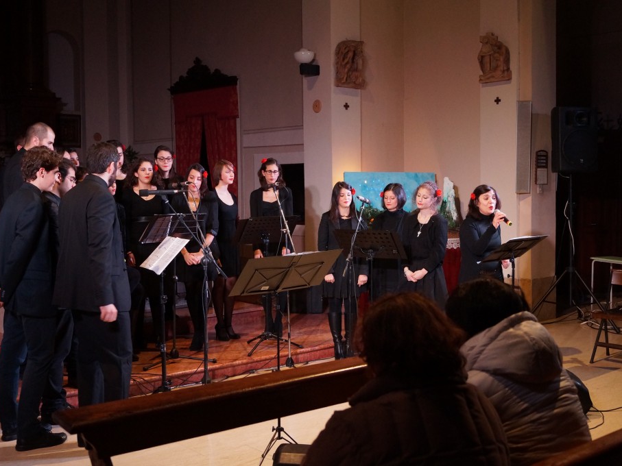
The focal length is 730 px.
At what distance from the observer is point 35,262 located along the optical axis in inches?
164

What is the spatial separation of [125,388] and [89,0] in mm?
9379

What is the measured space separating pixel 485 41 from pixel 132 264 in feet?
14.7

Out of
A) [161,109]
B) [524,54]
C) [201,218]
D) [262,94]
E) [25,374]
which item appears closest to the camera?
[25,374]

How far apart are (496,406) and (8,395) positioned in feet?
10.7

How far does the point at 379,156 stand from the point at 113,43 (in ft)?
18.7

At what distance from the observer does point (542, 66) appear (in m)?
7.83

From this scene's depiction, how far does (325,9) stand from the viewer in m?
7.89

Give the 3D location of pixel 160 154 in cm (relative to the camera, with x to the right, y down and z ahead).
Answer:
(-130, -68, 625)

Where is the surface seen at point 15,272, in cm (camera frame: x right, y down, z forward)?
(-165, 22, 407)

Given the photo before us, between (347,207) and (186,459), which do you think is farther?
(347,207)

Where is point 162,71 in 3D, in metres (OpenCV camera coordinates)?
(-2.30, -2.49, 11.22)

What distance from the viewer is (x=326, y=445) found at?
1601 millimetres

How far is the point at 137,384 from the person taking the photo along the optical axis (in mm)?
5132

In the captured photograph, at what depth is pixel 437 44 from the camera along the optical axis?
28.2ft

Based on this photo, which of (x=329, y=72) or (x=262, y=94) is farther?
(x=262, y=94)

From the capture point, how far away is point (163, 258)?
14.7 ft

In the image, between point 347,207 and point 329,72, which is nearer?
point 347,207

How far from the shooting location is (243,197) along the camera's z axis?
9.81 meters

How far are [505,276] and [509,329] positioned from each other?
5895 millimetres

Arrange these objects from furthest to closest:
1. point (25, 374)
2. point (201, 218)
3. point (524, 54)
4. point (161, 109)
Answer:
1. point (161, 109)
2. point (524, 54)
3. point (201, 218)
4. point (25, 374)

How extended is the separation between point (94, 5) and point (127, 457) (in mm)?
9431

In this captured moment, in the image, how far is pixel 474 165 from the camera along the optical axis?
8.25m
